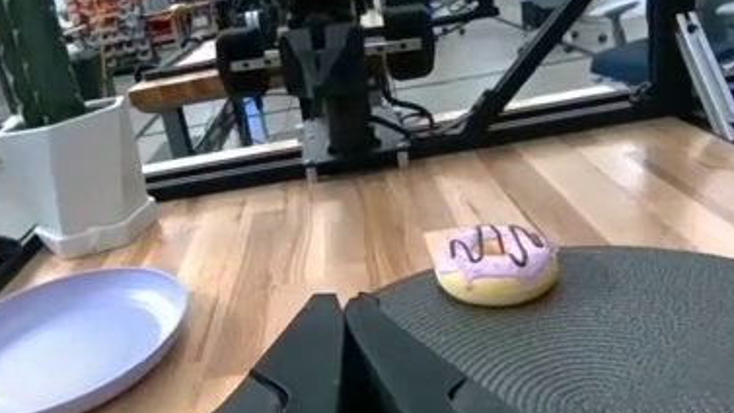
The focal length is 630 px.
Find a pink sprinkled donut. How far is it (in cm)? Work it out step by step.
Location: (495, 269)
Opposite edges: (437, 264), (555, 264)
Span in pixels = 555 − 437 = 118 px
Real span ≈ 7.8 cm
Depth = focal length × real span / span in pixels = 630 × 7.8 / 118 = 41.6 cm
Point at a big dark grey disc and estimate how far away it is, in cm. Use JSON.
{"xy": [686, 353], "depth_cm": 34.3}
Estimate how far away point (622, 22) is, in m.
2.86
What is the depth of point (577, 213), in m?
0.54
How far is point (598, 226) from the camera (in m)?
0.51
